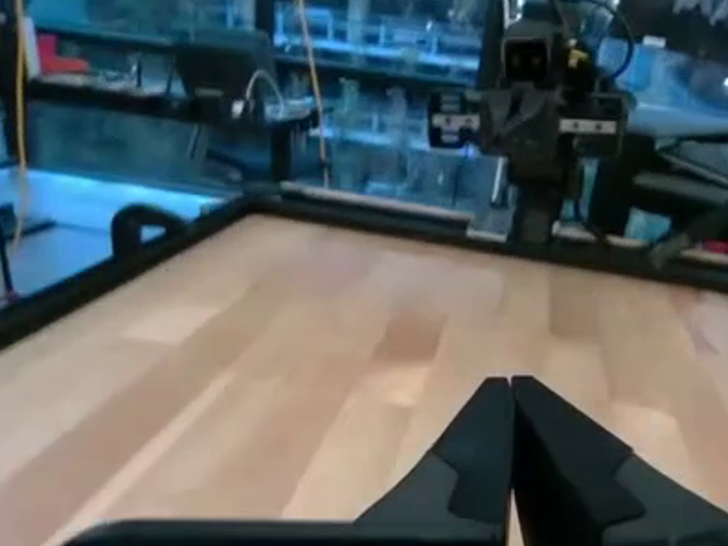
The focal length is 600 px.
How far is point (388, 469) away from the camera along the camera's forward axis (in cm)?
34.8

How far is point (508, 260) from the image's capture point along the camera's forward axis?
0.707 m

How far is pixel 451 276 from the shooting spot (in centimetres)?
64.7

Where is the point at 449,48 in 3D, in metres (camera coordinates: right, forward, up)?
(0.464, 3.188, 1.197)

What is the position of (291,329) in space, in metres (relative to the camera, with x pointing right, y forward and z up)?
(-0.058, 0.506, -0.048)

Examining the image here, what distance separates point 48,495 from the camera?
320 millimetres

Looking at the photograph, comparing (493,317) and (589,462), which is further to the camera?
(493,317)

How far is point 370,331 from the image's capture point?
0.512m

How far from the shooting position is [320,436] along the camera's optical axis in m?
0.376

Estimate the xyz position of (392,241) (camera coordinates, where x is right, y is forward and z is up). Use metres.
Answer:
(0.037, 0.738, 0.038)

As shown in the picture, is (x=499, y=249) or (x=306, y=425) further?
(x=499, y=249)

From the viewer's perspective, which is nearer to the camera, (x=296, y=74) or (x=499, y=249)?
(x=499, y=249)

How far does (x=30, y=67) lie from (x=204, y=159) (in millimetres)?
972

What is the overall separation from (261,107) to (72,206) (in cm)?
167.0

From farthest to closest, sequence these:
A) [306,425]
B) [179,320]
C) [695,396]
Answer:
1. [179,320]
2. [695,396]
3. [306,425]

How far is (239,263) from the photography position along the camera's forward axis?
2.079 feet

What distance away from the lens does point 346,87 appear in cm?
338.5

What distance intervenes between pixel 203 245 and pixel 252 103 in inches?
63.90

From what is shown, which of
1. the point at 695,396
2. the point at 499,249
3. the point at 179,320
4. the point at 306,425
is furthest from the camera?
the point at 499,249

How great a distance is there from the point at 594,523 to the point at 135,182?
12.843 ft

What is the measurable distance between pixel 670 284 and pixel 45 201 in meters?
3.425

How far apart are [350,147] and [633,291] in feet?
9.666

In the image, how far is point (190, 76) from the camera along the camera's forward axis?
7.476 feet
